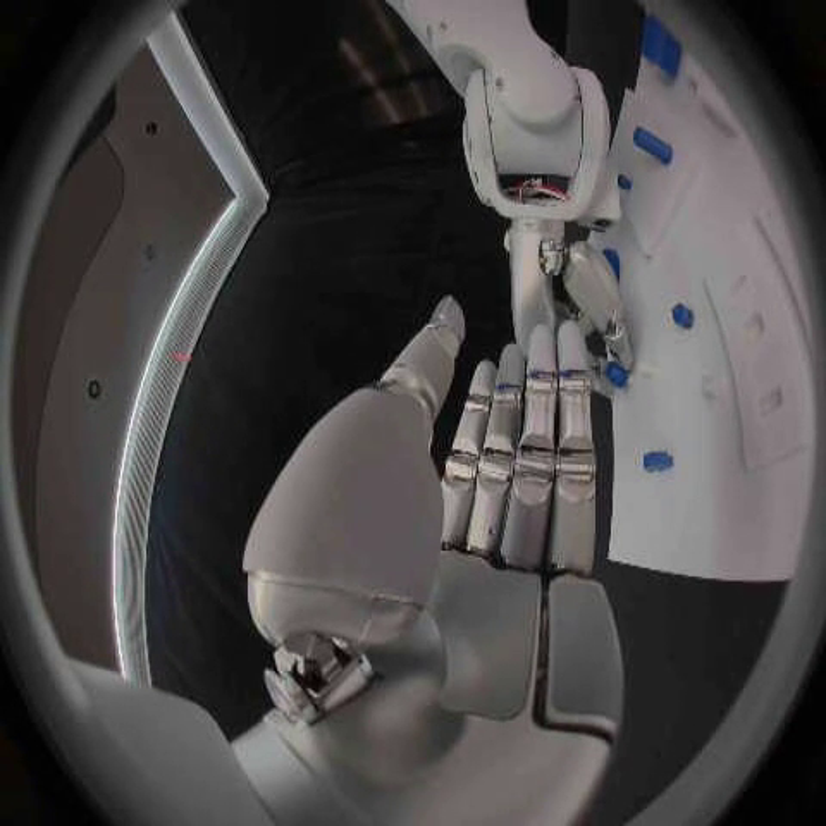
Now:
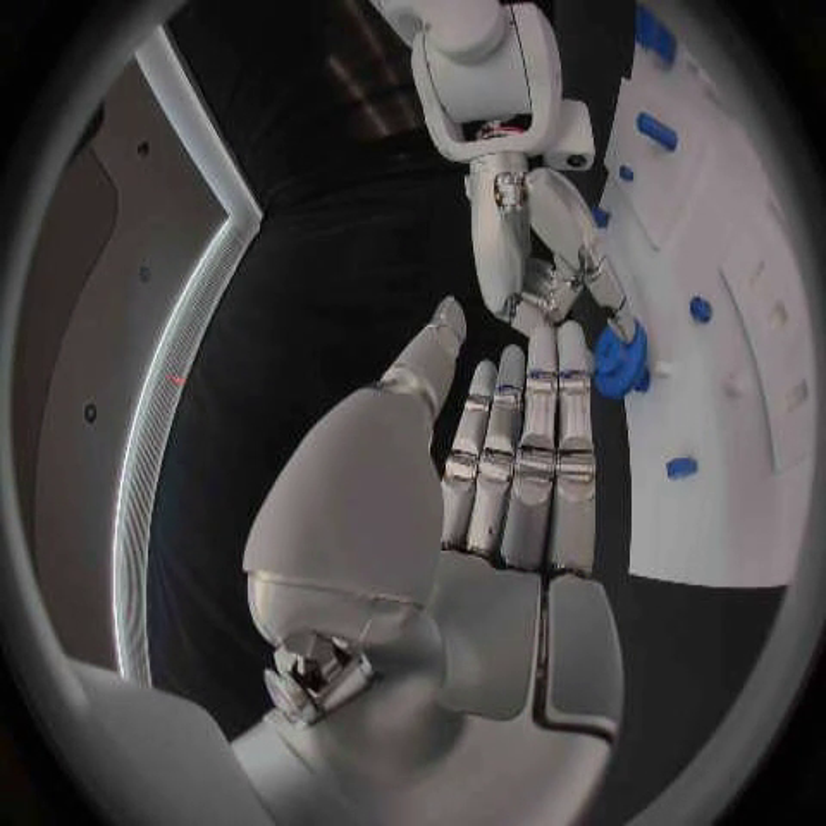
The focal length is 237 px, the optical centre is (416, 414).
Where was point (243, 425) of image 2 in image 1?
[246, 404]
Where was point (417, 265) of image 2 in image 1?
[421, 254]
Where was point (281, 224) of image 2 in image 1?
[287, 206]
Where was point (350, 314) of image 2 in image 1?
[354, 299]
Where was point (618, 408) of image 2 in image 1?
[604, 404]
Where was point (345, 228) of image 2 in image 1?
[351, 213]
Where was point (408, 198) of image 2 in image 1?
[415, 187]
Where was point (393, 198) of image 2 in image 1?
[400, 186]
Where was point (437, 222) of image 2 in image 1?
[444, 213]
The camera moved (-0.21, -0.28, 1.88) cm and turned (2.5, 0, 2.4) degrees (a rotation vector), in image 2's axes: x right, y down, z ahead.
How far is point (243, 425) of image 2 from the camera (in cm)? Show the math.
Match in image 1: (246, 404)
Lens distortion: too large to triangulate
Depth by eye ≈ 68.8 cm
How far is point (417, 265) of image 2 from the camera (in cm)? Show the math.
Match in image 1: (421, 254)
Lens distortion: too large to triangulate
Depth by eye ≈ 80.4 cm
